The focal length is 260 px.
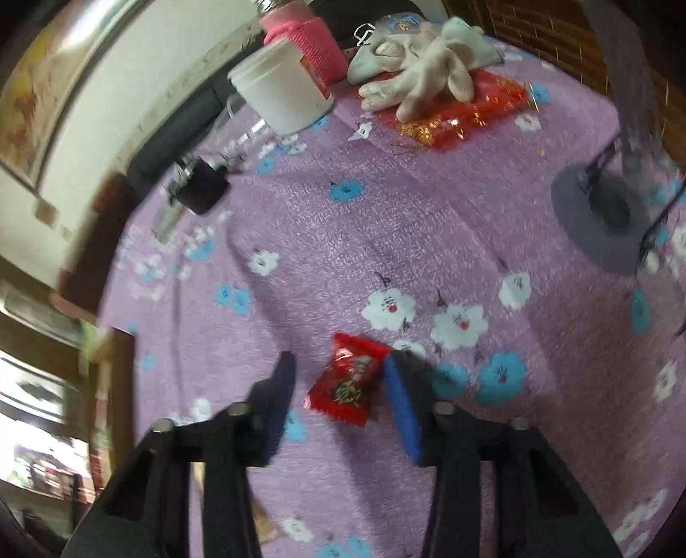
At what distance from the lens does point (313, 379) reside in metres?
0.141

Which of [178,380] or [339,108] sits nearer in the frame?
[178,380]

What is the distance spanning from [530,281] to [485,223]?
0.040 m

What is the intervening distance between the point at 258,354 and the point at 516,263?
164 millimetres

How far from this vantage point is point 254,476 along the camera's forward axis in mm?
133

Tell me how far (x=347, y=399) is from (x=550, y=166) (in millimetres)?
186

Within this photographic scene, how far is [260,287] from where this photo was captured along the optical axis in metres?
0.186

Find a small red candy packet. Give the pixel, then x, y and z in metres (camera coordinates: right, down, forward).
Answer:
(347, 386), at (0.003, 0.046, 0.118)

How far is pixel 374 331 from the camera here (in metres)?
0.136

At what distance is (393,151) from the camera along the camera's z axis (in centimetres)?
17.6

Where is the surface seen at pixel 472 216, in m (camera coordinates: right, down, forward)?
(0.074, -0.041, 0.131)

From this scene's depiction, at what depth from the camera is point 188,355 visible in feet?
0.666

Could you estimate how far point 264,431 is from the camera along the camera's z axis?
0.073 m

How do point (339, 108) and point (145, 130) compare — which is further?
point (145, 130)

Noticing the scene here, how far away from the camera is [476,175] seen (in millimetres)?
138

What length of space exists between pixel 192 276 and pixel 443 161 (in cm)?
25.1

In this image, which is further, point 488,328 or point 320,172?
point 320,172

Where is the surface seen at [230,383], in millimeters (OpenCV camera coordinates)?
(-79, 69, 169)
